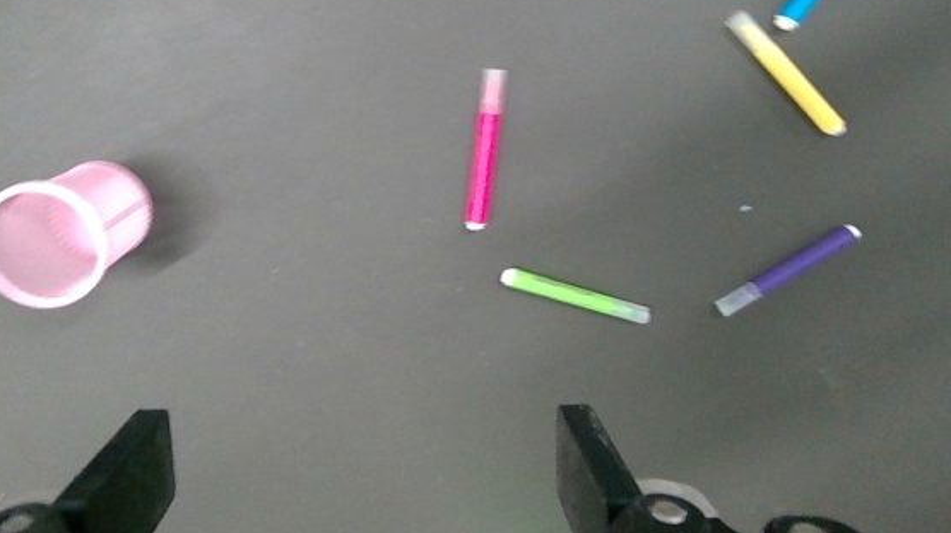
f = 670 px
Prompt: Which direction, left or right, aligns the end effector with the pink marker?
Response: right

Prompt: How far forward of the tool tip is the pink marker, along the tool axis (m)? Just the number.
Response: 0.385

